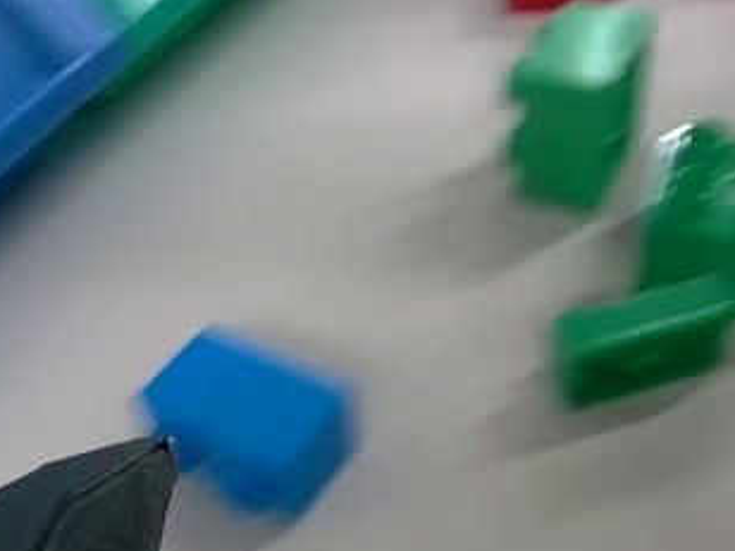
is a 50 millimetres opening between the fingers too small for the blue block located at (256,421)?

Nope.

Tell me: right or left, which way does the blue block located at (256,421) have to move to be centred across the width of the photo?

Right.

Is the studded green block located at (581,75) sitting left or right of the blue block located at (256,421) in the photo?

Right.

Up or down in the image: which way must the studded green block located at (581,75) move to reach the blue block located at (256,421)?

Down.

